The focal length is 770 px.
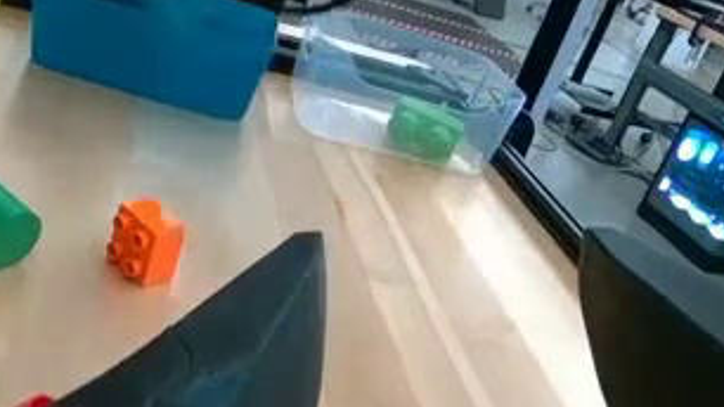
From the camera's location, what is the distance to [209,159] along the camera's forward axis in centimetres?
53.8

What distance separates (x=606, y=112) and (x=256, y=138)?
4.241m

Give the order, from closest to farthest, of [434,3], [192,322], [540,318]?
1. [192,322]
2. [540,318]
3. [434,3]

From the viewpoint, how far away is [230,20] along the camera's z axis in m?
0.689

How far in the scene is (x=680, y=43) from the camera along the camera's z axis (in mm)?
4084

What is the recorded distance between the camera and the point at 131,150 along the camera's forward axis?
51.0 cm

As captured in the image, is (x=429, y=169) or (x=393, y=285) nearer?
(x=393, y=285)

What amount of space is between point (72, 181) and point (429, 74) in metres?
0.491

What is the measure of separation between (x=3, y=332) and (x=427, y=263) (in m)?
0.268

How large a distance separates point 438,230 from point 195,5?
12.15 inches

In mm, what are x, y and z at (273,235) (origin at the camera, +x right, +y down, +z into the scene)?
(-54, 19, 475)

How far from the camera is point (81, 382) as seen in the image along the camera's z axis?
0.318 m

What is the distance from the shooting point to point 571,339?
0.490 meters

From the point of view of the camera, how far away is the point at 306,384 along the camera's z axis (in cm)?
9.2

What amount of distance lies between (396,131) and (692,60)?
12.793 ft

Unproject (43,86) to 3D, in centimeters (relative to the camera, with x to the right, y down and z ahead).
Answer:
(-23.0, -8.5, 55.1)

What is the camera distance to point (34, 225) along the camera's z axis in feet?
1.197

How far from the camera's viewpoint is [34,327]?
336mm

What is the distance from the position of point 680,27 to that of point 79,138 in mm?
3863

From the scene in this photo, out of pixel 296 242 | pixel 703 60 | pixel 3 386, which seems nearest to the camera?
pixel 296 242

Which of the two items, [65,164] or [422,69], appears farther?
[422,69]

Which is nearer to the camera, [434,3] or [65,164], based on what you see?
[65,164]

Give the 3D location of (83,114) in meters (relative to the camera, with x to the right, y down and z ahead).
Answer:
(-0.193, -0.062, 0.531)
